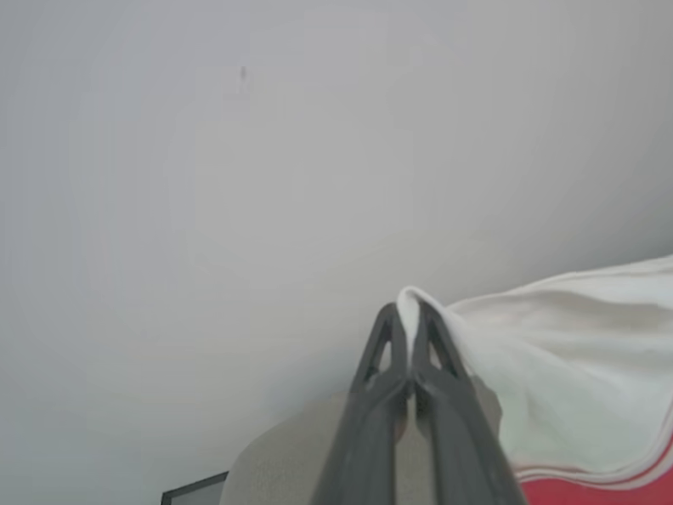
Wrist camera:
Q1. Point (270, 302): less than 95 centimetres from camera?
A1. yes

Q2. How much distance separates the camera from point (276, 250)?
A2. 50.4 centimetres

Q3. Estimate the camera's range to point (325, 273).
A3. 52.9 centimetres

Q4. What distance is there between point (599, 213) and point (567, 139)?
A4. 12.9 centimetres

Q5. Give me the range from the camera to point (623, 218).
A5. 48.1 centimetres

